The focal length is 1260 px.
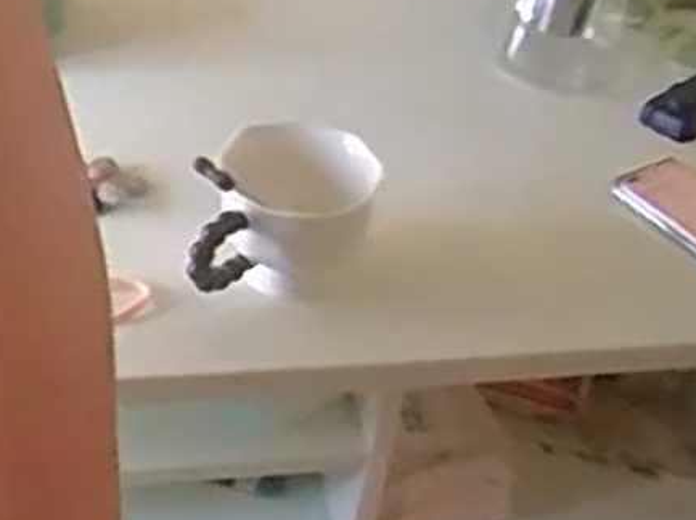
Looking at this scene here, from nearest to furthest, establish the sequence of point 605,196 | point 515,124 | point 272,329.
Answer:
1. point 272,329
2. point 605,196
3. point 515,124

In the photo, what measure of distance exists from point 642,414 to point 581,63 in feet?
1.06

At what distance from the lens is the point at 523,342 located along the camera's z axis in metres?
0.82

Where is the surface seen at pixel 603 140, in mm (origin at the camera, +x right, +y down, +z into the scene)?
(206, -96, 1027)

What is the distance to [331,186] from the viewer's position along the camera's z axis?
82.2 cm

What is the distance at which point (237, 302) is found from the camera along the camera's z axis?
31.93 inches

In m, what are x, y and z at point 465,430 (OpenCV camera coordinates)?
(0.101, 0.147, 1.086)

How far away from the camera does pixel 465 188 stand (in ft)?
3.67

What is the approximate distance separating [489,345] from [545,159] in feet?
0.98

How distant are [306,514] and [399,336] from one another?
0.30m

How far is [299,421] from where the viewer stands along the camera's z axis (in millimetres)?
862

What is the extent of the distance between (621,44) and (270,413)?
522 mm

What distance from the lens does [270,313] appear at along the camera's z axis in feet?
2.64

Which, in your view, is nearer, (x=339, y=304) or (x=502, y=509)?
(x=339, y=304)

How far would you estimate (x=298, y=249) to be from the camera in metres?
0.83

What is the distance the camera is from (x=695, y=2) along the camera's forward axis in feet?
4.22

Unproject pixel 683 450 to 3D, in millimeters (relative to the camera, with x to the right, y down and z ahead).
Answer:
(300, 171, 1136)

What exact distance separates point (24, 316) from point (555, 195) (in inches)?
32.85

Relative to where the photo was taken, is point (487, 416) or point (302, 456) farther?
point (487, 416)

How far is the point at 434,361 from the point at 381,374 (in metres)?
0.04

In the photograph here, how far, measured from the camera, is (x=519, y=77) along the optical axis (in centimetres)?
111.9

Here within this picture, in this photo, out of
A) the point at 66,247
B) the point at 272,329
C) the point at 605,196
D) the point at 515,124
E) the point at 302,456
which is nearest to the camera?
the point at 66,247
